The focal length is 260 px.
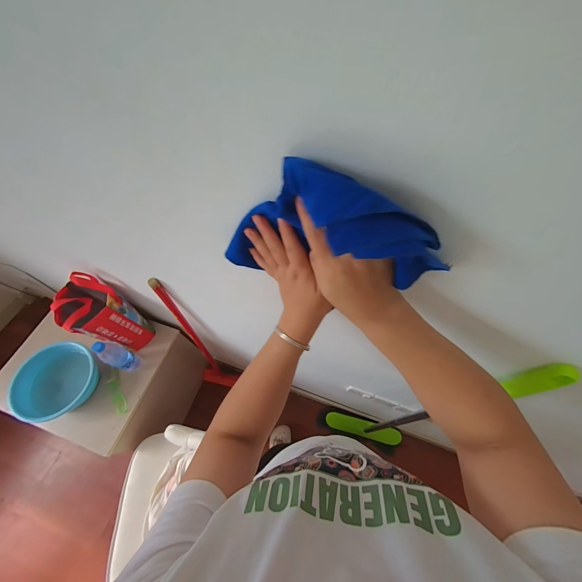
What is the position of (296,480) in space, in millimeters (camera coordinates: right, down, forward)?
(5, 197, 268)

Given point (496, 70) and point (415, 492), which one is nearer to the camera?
point (415, 492)

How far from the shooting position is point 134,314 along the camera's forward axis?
0.893 metres

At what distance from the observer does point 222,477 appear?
338 mm

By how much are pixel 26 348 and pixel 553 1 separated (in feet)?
5.282

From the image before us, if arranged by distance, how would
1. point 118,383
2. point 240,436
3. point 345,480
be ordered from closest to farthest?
point 345,480 → point 240,436 → point 118,383

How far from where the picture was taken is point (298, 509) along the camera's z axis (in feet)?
0.779

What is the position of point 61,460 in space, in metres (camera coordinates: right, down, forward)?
(-1.118, 0.826, 1.259)

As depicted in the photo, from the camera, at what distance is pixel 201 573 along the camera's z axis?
0.196 metres

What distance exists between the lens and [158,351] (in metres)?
0.980

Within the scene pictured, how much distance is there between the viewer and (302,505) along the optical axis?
0.242 m

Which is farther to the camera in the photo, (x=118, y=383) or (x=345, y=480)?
(x=118, y=383)

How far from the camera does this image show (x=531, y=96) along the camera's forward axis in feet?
1.239

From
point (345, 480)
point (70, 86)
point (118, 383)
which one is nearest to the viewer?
point (345, 480)

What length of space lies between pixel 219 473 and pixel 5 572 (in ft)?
5.682

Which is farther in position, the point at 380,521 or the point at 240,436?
the point at 240,436

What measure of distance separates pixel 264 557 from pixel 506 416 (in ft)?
0.905

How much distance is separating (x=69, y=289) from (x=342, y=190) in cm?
96.9

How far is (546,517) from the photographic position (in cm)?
22.5

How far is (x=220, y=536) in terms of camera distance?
8.74 inches

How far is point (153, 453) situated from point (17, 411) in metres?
0.451

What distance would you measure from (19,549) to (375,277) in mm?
1972

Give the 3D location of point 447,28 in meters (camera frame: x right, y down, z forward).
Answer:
(0.240, -0.402, 0.396)
